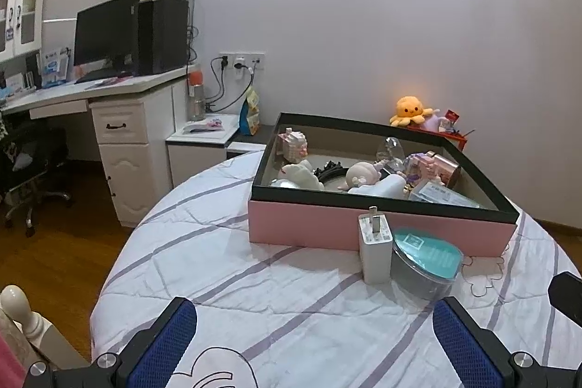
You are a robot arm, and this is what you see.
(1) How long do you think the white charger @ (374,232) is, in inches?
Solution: about 2.6 in
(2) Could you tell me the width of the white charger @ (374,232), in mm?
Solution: about 26 mm
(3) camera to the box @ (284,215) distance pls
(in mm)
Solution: about 249 mm
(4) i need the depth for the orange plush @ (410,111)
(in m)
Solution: about 1.233 m
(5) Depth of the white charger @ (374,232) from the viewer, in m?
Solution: about 0.224 m
